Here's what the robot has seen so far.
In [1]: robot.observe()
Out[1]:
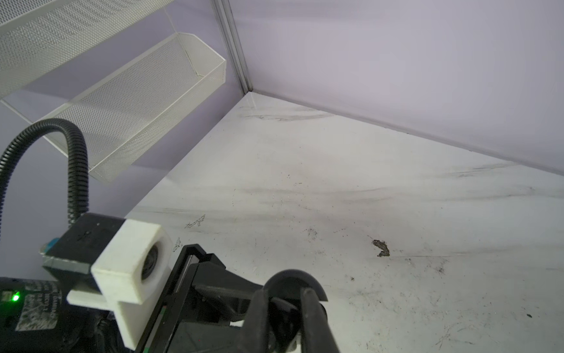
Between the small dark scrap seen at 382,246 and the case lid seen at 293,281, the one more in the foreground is the case lid.
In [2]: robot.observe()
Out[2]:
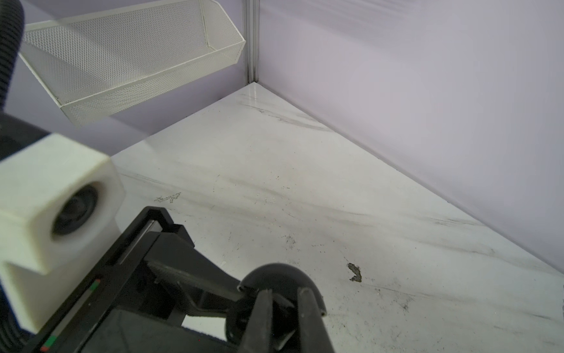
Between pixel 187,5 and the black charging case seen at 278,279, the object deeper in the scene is pixel 187,5.
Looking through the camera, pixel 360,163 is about 53.3 cm away.
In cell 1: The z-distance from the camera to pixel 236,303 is 17.5 cm.
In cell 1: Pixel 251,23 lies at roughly 58.9 cm from the camera.
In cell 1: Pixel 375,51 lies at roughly 45.5 cm from the camera.
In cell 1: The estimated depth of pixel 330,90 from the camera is 58.7 cm.
